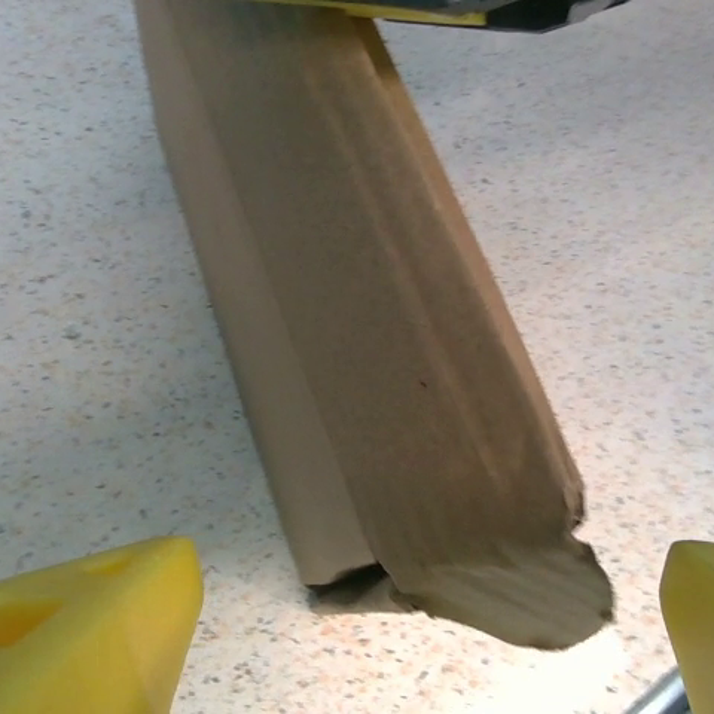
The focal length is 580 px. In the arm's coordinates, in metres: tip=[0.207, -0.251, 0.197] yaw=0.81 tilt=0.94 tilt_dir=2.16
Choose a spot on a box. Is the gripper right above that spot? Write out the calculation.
Box: at (378, 329)
Spot straight below the gripper: (399, 577)
Error right in the image ≈ -0.010 m
Error up in the image ≈ 0.043 m
Image right, in the arm's axes = (cos(yaw), sin(yaw)) = (cos(0.81), sin(0.81)) = (0.689, 0.724)
Image up, in the arm's axes = (-sin(yaw), cos(yaw)) = (-0.724, 0.689)
Move = error right * image right + error up * image up = -0.010 * (0.689, 0.724) + 0.043 * (-0.724, 0.689) = (-0.038, 0.022) m
Goal = tip + move = (0.207, -0.251) + (-0.038, 0.022) = (0.169, -0.229) m
Distance to move = sqrt((-0.038)^2 + 0.022^2) = 0.044 m
Lined up (within 0.02 m)? 0.044 >= 0.02, so no
